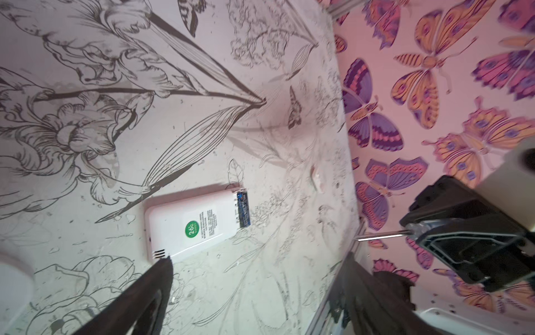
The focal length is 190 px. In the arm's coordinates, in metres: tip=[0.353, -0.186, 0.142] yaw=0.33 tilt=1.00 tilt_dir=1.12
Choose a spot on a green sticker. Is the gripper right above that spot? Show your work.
Green sticker: pixel (192, 227)
Going straight down, the gripper lands at: (159, 240)
Gap right in the image ≈ 0.031 m
Gap up in the image ≈ 0.007 m
Image right, in the arm's axes = (cos(yaw), sin(yaw)) = (cos(0.33), sin(0.33)) = (0.946, 0.324)
Image up, in the arm's axes = (-sin(yaw), cos(yaw)) = (-0.324, 0.946)
Move = gap right × image right + gap up × image up = 0.031 × (0.946, 0.324) + 0.007 × (-0.324, 0.946) = (0.027, 0.017) m
Goal = tip + move = (0.353, -0.186) + (0.027, 0.017) = (0.380, -0.169) m
Length of the move = √(0.027² + 0.017²) = 0.032 m
Lined up (within 0.02 m)? 0.032 ≥ 0.02, so no
